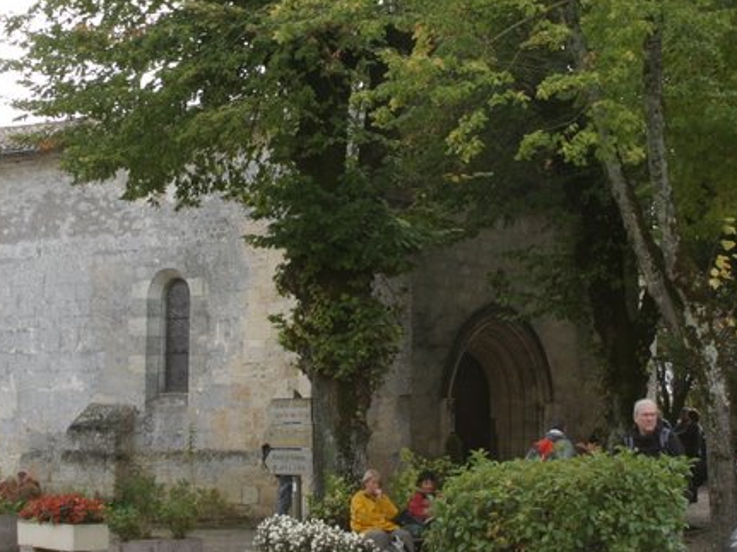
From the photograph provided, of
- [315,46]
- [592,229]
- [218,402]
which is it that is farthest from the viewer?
[218,402]

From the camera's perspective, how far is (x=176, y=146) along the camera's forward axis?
58.1ft

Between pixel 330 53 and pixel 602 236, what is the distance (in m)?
4.83

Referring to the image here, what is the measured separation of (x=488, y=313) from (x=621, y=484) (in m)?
14.6

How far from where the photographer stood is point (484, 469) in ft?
38.7

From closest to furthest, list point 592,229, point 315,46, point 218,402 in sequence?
point 315,46 < point 592,229 < point 218,402

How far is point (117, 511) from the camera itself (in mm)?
17389

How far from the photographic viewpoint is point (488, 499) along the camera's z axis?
1136cm

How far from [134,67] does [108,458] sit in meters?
10.5

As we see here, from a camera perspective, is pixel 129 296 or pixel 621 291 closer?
pixel 621 291

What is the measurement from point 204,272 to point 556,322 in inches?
232

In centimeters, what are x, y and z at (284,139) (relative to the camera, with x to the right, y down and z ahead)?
(-92, -151, 1798)

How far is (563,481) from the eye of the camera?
441 inches

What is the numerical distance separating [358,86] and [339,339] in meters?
2.88

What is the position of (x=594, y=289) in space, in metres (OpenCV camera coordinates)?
(2.89, 0.18, 20.85)

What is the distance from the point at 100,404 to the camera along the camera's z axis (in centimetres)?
2755

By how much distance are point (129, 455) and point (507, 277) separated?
7.23 meters

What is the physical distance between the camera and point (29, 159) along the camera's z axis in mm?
29276

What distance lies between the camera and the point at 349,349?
18.4 metres

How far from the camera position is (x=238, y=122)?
17113 mm

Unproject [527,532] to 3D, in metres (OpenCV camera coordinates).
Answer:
(1.08, 1.74, 11.12)

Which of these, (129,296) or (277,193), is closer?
(277,193)

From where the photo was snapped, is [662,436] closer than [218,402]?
Yes
